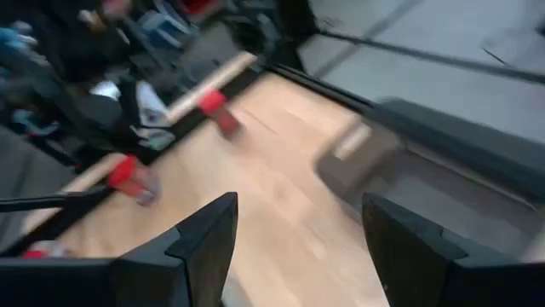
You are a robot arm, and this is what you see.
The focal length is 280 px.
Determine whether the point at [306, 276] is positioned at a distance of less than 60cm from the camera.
yes
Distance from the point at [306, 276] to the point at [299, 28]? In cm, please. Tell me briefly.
Around 247.7cm.
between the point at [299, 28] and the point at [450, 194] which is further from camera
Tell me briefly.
My answer is the point at [299, 28].
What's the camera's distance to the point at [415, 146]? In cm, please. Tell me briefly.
The point at [415, 146] sits about 35.8cm away.
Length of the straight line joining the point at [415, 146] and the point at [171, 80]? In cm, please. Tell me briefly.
About 287.3cm, straight-line.
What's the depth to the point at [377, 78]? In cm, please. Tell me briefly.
Roughly 182.0cm from the viewpoint.
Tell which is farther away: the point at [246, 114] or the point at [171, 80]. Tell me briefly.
The point at [171, 80] is the more distant one.
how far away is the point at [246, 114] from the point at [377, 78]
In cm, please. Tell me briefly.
I'd say 149.2cm.
